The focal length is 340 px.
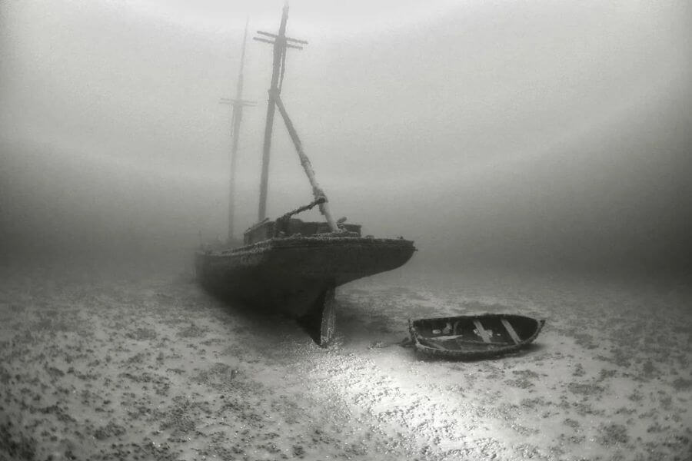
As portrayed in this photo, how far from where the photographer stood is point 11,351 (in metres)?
5.52

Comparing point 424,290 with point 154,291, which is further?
point 424,290

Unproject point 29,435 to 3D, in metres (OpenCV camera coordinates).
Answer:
(-3.19, 2.06, 3.40)

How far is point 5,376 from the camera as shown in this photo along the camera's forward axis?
4520 mm

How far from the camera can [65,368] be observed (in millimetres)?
5121

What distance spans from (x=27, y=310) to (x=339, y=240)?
26.7 feet

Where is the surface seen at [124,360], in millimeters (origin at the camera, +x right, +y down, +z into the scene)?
(-3753, 2213, 5738)

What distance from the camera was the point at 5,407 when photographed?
382cm

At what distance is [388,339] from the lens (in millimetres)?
7578

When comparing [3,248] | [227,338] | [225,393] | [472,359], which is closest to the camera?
[225,393]

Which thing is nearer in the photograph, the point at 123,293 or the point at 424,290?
the point at 123,293

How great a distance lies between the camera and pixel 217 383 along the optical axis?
17.1ft

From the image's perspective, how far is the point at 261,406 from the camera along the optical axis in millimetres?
4586

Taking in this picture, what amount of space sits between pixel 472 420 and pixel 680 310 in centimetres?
1113

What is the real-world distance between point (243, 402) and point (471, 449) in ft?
9.76

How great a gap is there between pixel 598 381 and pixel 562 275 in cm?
2091

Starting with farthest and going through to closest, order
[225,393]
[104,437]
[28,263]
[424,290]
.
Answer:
1. [28,263]
2. [424,290]
3. [225,393]
4. [104,437]

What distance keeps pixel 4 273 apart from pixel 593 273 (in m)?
32.7

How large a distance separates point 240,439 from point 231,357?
9.00 feet

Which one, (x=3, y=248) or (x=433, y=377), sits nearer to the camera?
(x=433, y=377)

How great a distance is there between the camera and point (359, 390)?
5109 mm

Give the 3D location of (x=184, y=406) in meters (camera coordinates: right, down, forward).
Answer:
(-2.13, 2.33, 4.46)

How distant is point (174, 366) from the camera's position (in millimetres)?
5746
